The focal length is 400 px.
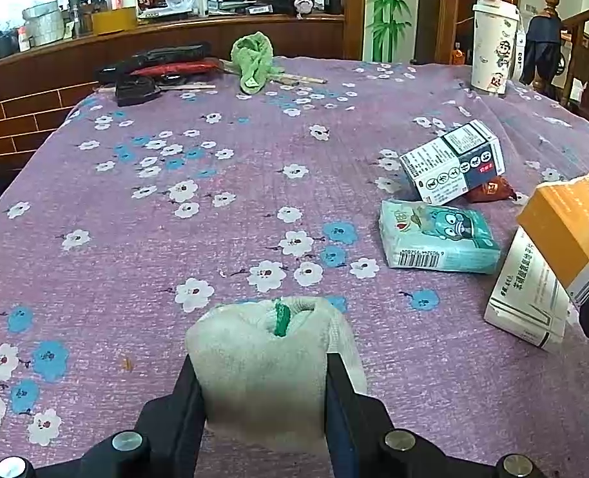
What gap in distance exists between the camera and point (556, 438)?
14.6 centimetres

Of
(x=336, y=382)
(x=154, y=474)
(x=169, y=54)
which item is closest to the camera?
(x=154, y=474)

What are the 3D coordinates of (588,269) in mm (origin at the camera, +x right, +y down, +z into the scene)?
(130, 11, 139)

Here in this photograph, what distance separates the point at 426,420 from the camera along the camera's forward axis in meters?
0.161

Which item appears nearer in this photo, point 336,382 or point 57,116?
point 336,382

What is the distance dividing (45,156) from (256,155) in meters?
0.243

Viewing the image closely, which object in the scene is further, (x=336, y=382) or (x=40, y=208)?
(x=40, y=208)

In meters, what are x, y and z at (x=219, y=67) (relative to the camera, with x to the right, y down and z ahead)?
(-0.117, -0.280, 0.593)

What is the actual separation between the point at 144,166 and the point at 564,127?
2.042 feet

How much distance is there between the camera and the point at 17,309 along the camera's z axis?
19.9 centimetres

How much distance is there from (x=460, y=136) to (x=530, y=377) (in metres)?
0.187

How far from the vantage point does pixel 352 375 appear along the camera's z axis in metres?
0.114

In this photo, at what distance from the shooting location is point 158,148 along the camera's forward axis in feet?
1.267

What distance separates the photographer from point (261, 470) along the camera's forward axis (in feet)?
0.462

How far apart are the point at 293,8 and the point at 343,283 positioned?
763 mm

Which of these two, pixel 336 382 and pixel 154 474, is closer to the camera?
pixel 154 474

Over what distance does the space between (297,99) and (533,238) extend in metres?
0.415

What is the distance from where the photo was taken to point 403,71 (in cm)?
70.7

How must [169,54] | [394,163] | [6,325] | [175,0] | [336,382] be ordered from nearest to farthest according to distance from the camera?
[336,382]
[6,325]
[394,163]
[169,54]
[175,0]

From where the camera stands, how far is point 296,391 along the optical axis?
0.101 meters

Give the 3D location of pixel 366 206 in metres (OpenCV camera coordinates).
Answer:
(0.056, -0.025, 0.304)

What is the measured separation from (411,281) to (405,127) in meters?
0.277

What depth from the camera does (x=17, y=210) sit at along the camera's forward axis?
0.937 ft
